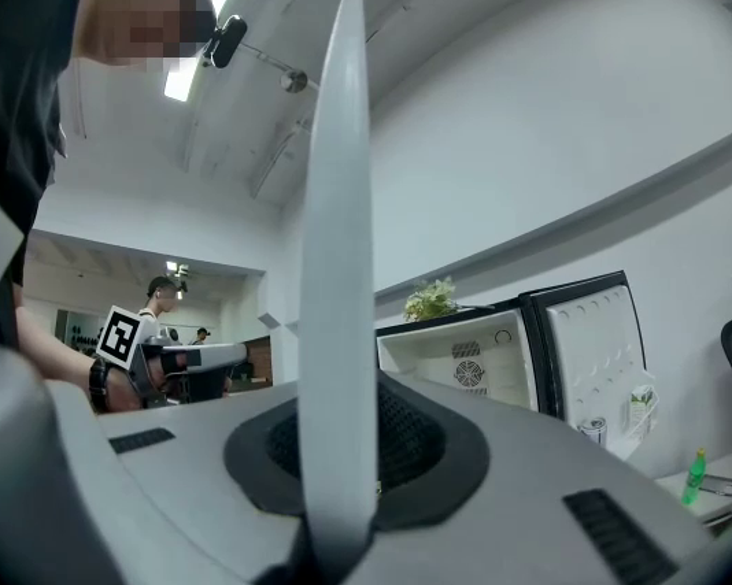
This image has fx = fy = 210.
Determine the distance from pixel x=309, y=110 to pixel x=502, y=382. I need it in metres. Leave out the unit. 2.112
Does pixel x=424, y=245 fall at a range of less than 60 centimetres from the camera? No.
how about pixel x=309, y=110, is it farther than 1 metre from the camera Yes.
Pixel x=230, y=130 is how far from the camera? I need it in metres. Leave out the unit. 1.446
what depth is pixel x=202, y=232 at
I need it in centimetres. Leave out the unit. 175.1
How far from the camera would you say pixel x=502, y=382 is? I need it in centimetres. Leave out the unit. 50.6
